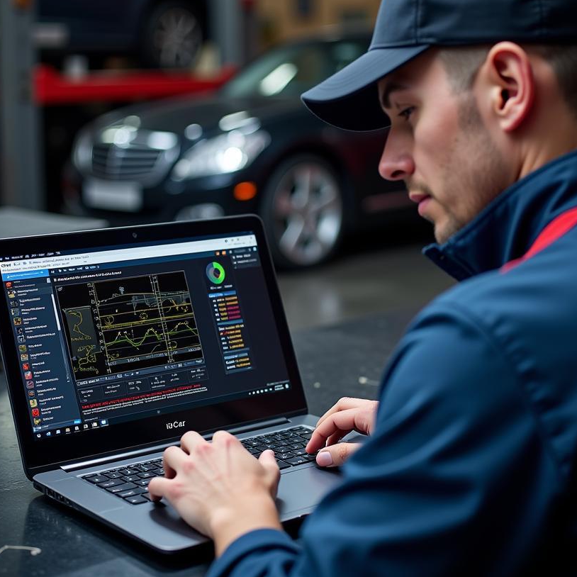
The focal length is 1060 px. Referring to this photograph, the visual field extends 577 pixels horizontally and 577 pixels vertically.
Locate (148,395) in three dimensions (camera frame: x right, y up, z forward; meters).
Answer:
(-0.19, -0.15, 1.46)

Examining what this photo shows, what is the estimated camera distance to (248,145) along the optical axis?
6.08 metres

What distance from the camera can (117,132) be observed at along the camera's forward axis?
6617mm

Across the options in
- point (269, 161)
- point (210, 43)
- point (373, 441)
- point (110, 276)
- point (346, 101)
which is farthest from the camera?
point (210, 43)

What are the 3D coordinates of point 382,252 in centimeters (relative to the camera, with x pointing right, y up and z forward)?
(64, 24, 722)

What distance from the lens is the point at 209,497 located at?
1120 millimetres

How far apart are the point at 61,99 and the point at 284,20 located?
13.6 meters

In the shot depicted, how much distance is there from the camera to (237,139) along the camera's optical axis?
611 centimetres

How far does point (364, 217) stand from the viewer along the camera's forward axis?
6671 millimetres

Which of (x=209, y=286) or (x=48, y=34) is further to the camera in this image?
(x=48, y=34)

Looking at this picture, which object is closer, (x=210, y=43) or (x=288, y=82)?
(x=288, y=82)

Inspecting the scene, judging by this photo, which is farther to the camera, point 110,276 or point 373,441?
point 110,276

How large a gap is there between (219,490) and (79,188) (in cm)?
587

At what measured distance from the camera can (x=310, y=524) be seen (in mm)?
888

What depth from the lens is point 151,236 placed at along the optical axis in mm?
1547

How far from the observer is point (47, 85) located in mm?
7836

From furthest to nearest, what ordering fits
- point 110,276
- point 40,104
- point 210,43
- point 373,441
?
1. point 210,43
2. point 40,104
3. point 110,276
4. point 373,441

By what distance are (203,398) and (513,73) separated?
73cm

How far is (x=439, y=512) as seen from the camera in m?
0.81

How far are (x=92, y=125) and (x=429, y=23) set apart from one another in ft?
25.7

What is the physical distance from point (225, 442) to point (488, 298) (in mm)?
442

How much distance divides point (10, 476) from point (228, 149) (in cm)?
477

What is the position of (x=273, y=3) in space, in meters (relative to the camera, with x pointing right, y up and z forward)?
(-0.30, 5.69, 21.04)
